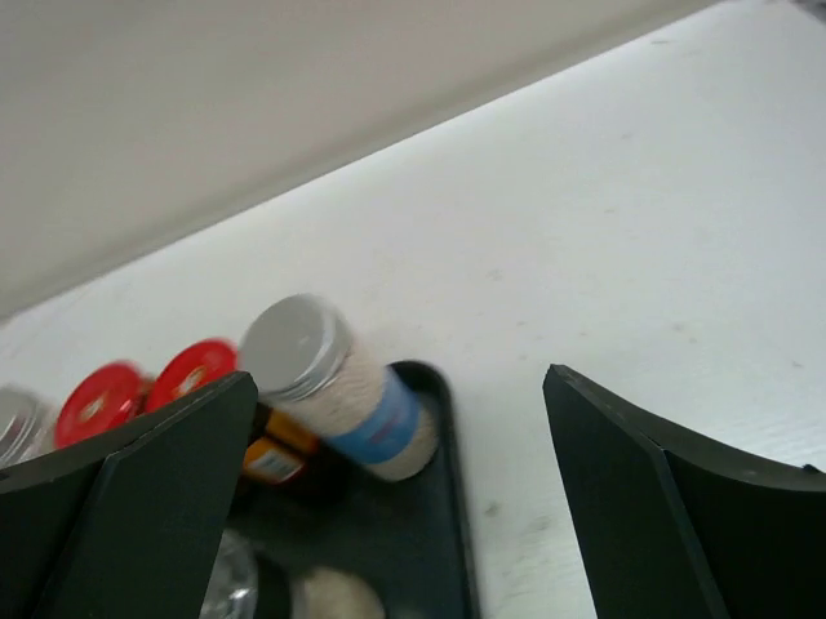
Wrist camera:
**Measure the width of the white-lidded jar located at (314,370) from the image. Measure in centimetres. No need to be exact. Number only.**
5

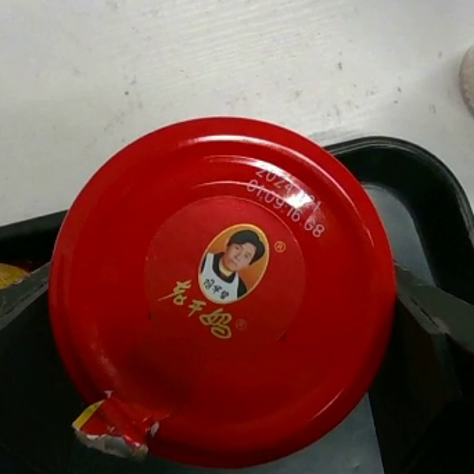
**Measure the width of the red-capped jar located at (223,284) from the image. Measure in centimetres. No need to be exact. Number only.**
6

